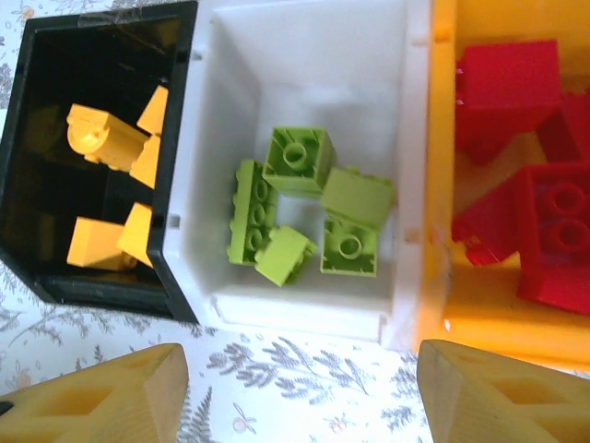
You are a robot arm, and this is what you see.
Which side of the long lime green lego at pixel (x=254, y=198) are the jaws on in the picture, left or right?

right

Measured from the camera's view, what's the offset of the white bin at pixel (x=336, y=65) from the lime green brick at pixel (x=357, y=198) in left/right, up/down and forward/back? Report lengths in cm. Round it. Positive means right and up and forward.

0, 9, 5

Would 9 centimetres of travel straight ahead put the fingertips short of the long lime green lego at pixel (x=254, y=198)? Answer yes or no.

Yes.

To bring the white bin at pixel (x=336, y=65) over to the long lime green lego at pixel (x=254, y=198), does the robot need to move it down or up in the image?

down

